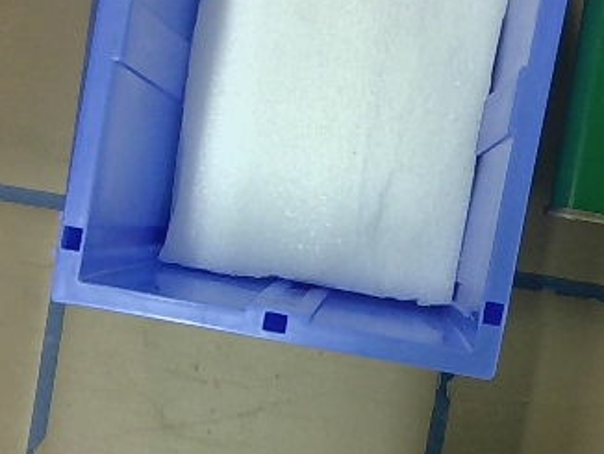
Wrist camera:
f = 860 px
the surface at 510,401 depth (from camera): 0.51 meters
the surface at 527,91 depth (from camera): 0.38 meters
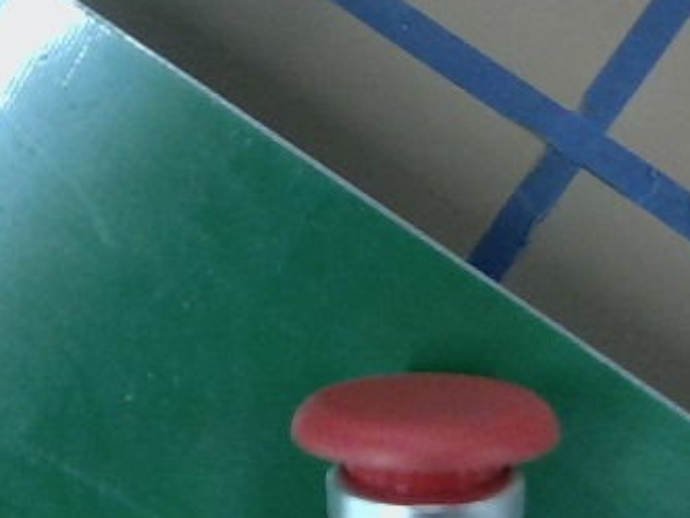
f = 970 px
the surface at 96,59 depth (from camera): 0.17 meters
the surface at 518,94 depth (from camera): 0.24 meters
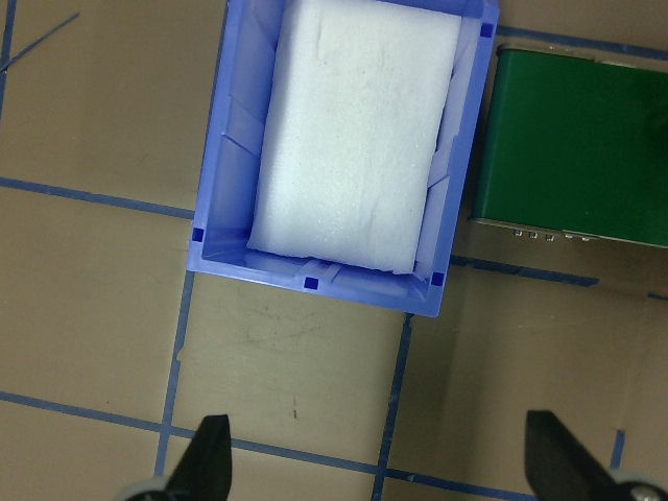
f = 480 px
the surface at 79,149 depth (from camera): 0.52 meters
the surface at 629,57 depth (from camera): 0.49 meters
